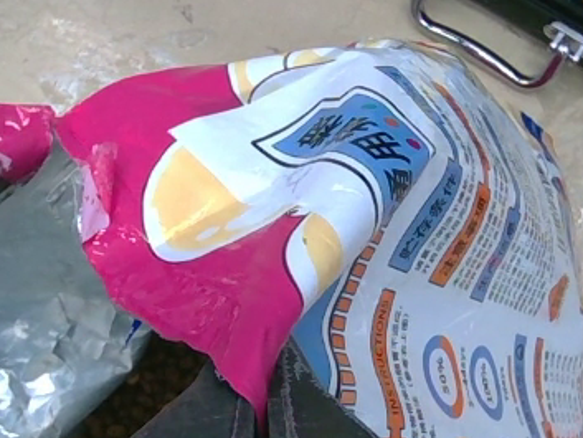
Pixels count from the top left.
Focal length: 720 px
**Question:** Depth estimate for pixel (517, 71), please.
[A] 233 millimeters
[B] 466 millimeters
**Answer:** [B] 466 millimeters

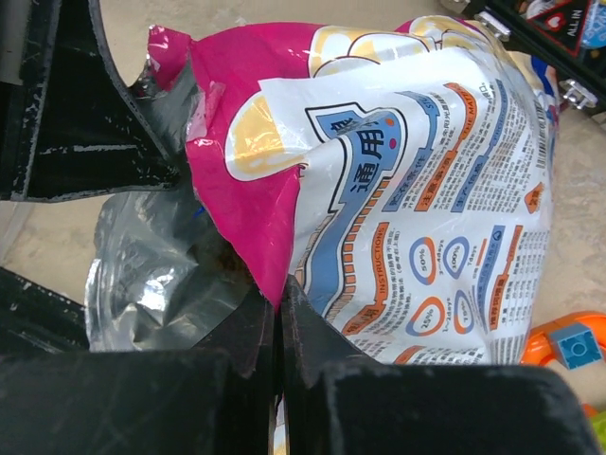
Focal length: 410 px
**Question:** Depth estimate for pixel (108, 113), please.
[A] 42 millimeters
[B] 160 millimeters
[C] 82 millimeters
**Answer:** [B] 160 millimeters

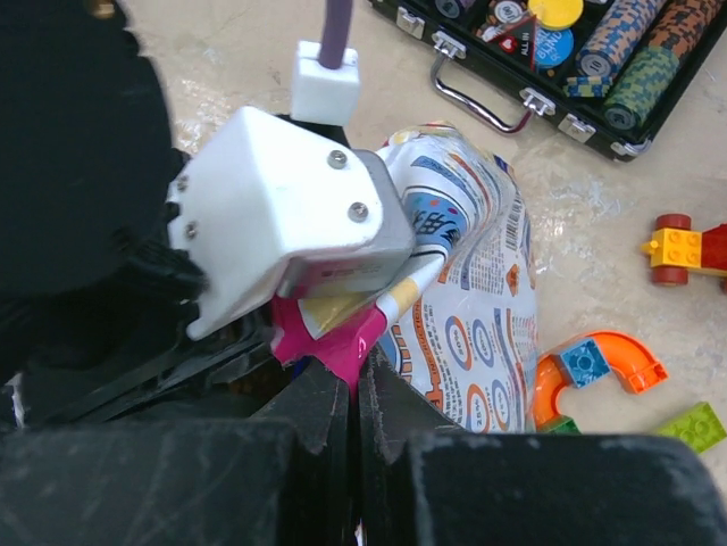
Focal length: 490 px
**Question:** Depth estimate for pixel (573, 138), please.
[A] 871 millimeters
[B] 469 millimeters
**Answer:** [B] 469 millimeters

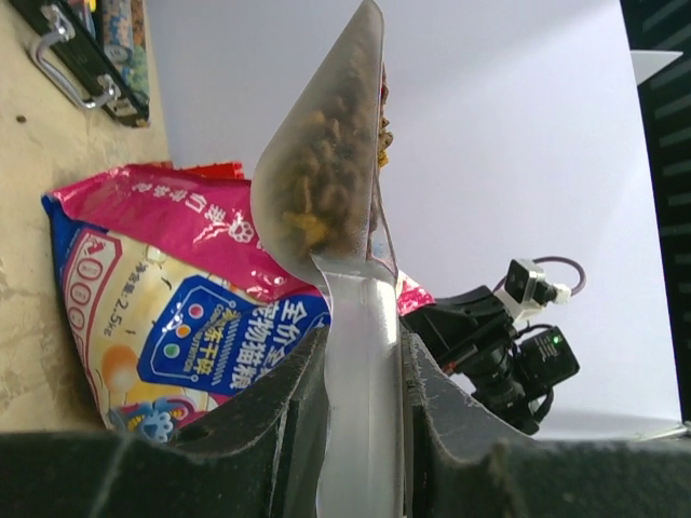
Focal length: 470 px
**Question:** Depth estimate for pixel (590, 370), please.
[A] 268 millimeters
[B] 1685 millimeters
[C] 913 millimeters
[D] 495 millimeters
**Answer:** [C] 913 millimeters

